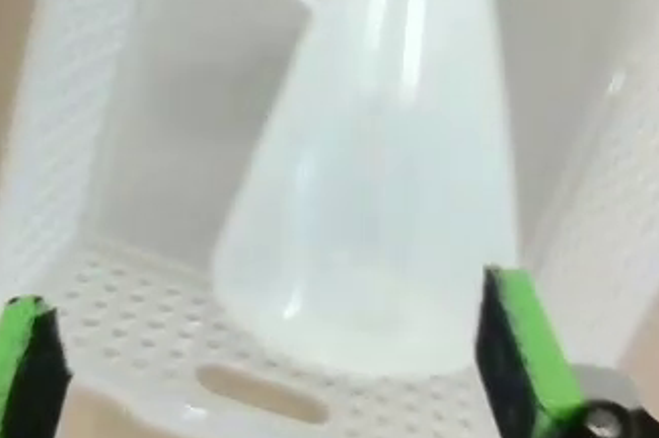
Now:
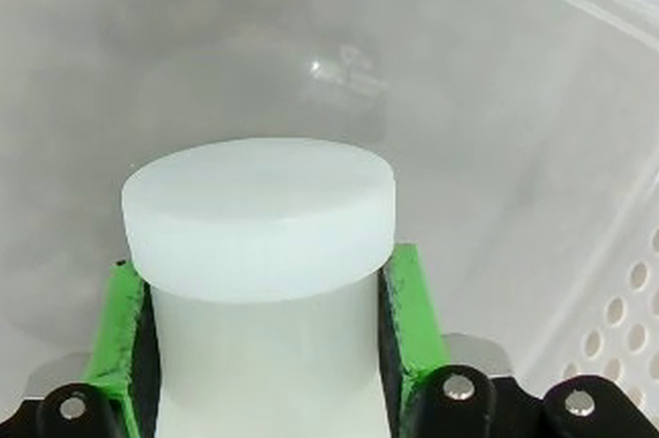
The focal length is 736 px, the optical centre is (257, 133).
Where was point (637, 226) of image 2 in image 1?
out of view
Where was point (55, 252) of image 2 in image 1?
out of view
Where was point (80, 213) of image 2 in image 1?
out of view
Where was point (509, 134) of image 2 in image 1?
out of view
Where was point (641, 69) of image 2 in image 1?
out of view
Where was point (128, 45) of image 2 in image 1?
out of view
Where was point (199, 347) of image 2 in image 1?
out of view
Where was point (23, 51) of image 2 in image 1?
out of view
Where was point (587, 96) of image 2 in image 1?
out of view
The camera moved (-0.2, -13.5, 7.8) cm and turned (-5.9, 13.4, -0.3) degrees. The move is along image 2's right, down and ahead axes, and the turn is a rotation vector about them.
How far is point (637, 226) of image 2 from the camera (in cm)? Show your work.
Match in image 1: out of view, so can't triangulate
Depth ≈ 18.7 cm
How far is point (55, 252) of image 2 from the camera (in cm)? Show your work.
Match in image 1: out of view, so can't triangulate
Depth ≈ 17.5 cm
